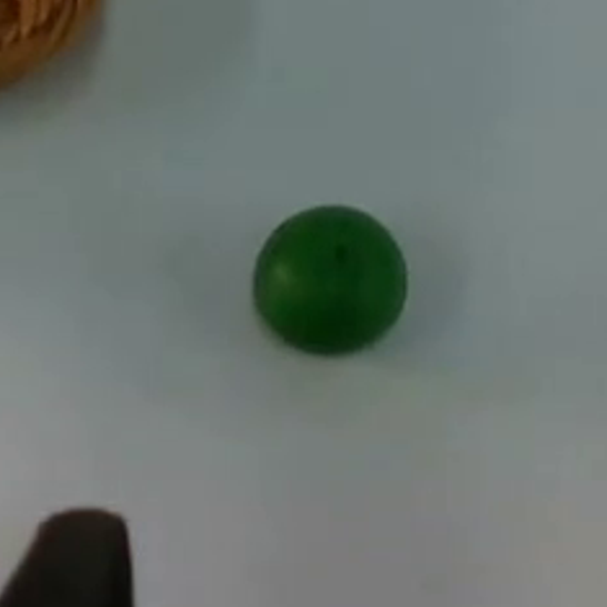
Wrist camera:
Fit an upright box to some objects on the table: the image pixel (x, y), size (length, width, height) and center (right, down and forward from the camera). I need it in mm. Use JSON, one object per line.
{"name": "green ball", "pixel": [329, 280], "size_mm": [41, 39, 36], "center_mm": [7, -2, 460]}

